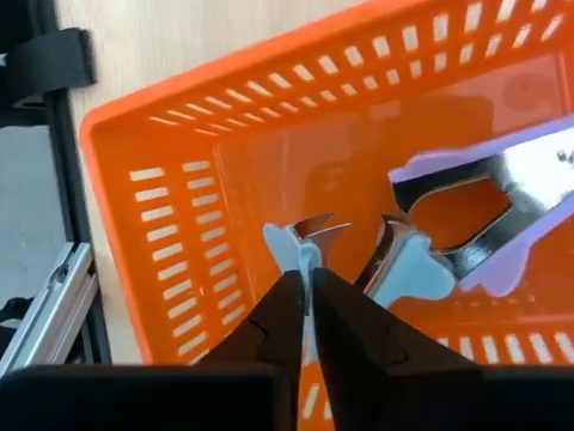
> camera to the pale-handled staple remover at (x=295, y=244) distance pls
about 120 millimeters
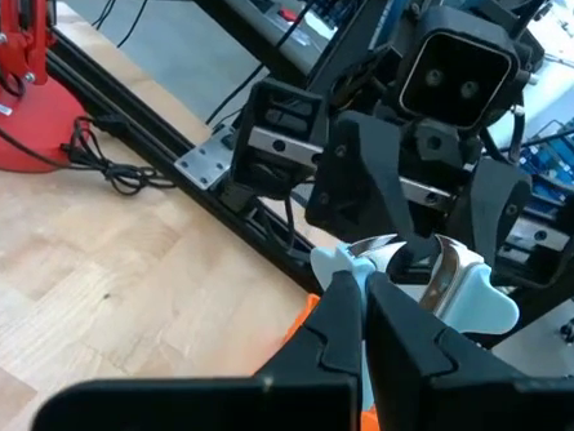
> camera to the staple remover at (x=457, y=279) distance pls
about 116 millimeters
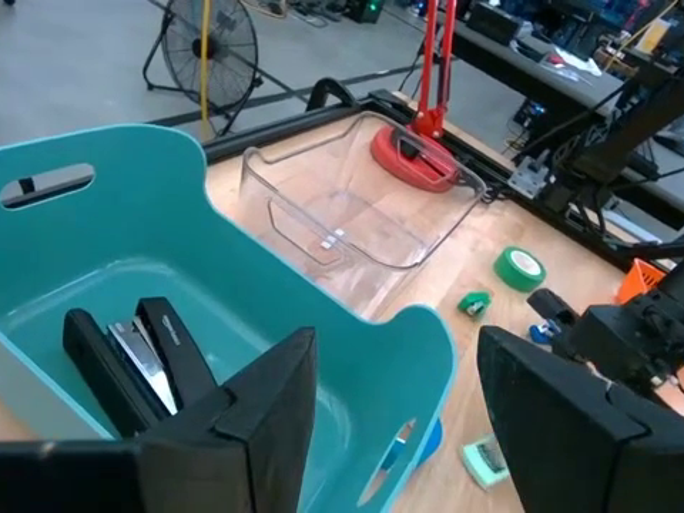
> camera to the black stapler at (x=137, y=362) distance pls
about 288 millimeters
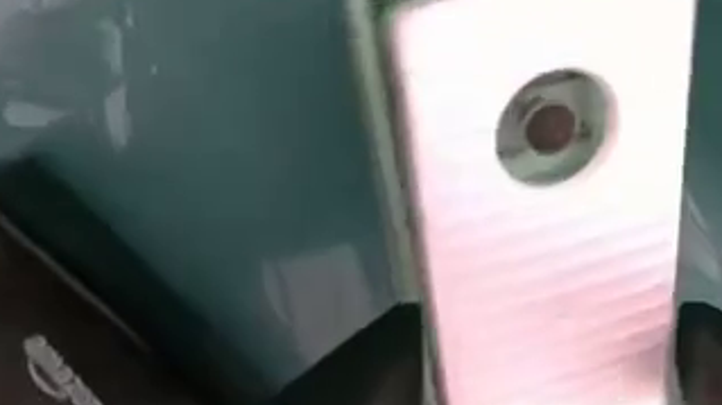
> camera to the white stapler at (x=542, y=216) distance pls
about 86 millimeters
